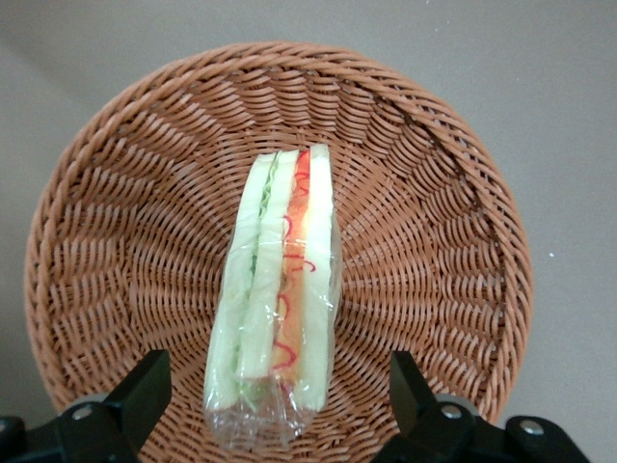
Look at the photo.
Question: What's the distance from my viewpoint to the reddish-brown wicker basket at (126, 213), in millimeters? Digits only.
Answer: 247

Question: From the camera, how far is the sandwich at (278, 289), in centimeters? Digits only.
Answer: 16.1

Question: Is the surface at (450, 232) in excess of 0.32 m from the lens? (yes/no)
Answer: no

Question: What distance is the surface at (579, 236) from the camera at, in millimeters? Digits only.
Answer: 266

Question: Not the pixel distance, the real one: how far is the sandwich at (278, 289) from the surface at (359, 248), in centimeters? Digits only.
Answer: 10.6

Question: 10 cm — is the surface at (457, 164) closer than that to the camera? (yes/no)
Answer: no

